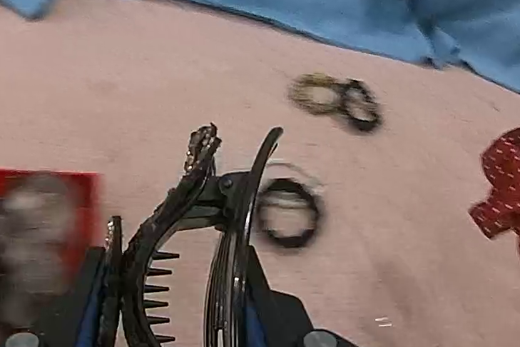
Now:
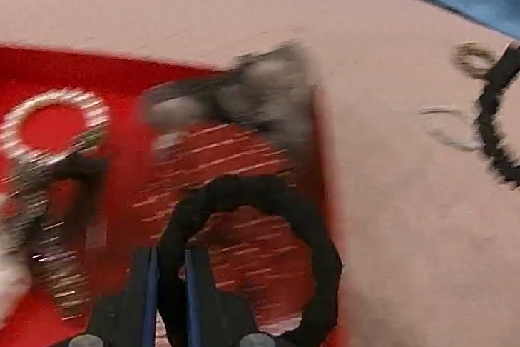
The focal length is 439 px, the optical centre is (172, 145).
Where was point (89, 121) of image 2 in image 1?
out of view
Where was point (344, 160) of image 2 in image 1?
hidden
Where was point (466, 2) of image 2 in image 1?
[315, 21]
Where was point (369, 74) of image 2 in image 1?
[181, 133]
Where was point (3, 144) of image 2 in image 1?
out of view
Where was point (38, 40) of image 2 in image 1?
out of view
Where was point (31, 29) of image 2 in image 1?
out of view
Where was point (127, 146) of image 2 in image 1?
out of view
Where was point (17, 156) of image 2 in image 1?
out of view
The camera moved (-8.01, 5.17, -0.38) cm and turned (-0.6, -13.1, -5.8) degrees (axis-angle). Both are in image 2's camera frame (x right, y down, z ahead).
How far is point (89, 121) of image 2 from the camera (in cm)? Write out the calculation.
In image 1: out of view, so can't triangulate
Depth by eye ≈ 28.2 cm
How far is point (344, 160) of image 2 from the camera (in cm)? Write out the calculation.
In image 1: hidden, so can't triangulate
Depth by eye ≈ 28.0 cm
